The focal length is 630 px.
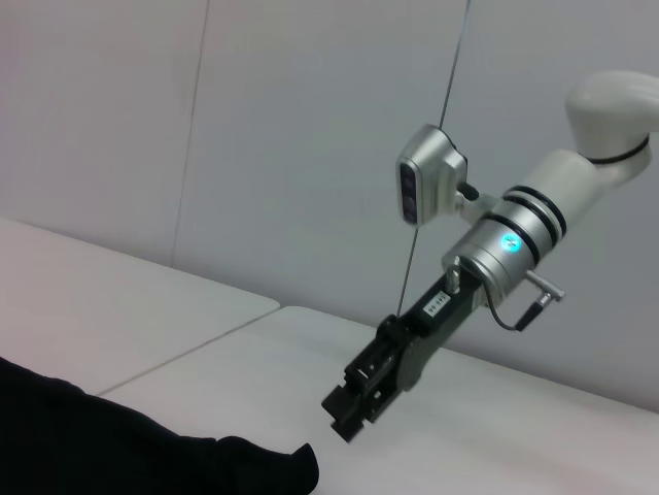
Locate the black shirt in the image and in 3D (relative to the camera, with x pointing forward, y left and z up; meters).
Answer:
[125,449], at (0.470, 0.146, -0.147)

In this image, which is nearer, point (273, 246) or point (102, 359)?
point (102, 359)

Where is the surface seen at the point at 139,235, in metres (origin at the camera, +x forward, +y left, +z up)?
(1.023, 0.297, 0.025)

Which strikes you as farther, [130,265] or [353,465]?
[130,265]

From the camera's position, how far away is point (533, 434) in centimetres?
65.3

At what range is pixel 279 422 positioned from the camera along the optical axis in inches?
22.60

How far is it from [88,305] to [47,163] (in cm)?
38.8

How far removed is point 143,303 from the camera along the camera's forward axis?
811mm

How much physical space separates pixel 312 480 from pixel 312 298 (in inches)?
19.25

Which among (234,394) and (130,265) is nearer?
(234,394)

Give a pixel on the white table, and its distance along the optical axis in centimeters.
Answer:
(494, 434), 63.6 centimeters

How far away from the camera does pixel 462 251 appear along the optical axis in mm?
503

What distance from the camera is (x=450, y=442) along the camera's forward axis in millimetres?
600

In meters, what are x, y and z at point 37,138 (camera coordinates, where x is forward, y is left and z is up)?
(1.043, 0.469, 0.185)

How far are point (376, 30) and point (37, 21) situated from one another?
55.0cm

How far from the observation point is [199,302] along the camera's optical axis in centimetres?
85.9

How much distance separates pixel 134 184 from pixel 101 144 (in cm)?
8.3

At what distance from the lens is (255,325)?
2.689 feet

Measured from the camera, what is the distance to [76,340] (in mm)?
661
